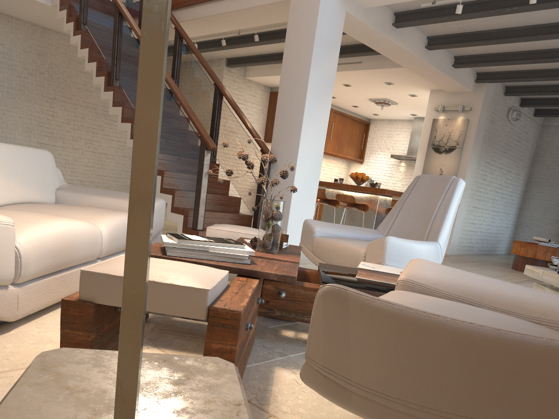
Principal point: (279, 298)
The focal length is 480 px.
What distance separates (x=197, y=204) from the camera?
506 cm

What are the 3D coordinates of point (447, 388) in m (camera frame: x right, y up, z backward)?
(0.34, -0.18, -0.97)

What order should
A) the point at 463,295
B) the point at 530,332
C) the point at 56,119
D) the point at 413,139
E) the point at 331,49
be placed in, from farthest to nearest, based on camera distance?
the point at 413,139, the point at 56,119, the point at 331,49, the point at 463,295, the point at 530,332

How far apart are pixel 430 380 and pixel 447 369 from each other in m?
0.04

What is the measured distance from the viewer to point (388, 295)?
1.60 metres

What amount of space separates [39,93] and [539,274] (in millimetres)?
8996

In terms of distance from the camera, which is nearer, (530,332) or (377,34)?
(530,332)

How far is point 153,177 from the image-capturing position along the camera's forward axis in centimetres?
31

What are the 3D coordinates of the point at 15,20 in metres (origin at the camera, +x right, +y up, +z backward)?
(-4.44, 4.68, -8.01)

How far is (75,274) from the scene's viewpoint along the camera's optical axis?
241 cm

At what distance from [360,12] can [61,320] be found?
5495 millimetres

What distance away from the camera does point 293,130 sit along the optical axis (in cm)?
538

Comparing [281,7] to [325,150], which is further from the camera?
[325,150]

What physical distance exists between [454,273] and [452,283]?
0.08m

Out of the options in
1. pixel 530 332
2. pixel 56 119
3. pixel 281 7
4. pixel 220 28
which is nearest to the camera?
pixel 530 332

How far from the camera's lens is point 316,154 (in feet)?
18.3

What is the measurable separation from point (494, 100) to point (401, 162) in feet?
12.4

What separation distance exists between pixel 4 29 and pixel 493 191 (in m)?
9.18

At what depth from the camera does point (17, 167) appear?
117 inches

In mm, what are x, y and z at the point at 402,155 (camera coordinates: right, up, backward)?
(2956, 3450, -11478)

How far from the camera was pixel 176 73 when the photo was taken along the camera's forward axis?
665 centimetres

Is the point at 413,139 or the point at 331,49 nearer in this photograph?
the point at 331,49

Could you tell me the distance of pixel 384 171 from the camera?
40.5 ft
